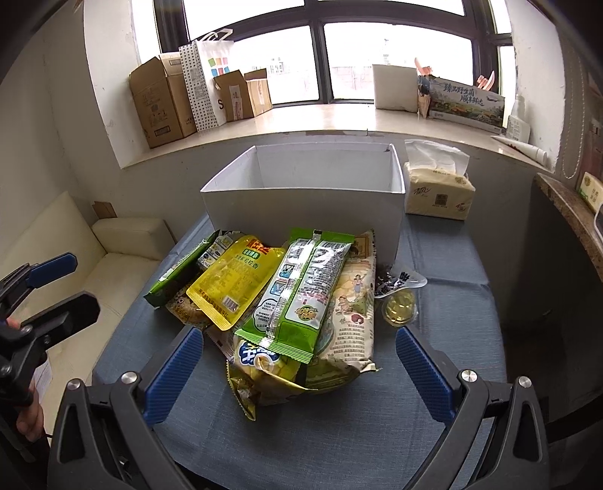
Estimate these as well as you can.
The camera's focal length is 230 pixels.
Q1. Can you tell me whether the green-and-white packet at column 297, row 297 or the yellow pouch at column 231, row 281 is closer to the camera?
A1. green-and-white packet

Q2. Range to point column 422, row 118 in meters? Digits only.
A2. 0.556

Q3. Okay, the small jelly cup at column 398, row 308 versus the tissue pack at column 438, row 188: which one's closer to the camera?
A3. small jelly cup

Q4. Estimate how far from the lens point column 391, row 433 is. (in meters) Digits only.
A4. 0.167

Q5. Between the small jelly cup at column 398, row 308 and the tissue pack at column 438, row 188, what's the distance in meters? Digits only.
A5. 0.248

Q6. How far is the yellow pouch at column 231, row 281 from the green-and-white packet at column 297, row 297 in meters? Digits only.
A6. 0.090

Q7. delta depth point column 250, row 149 vs point column 312, row 373 in meters? Digits only.
A7. 0.241

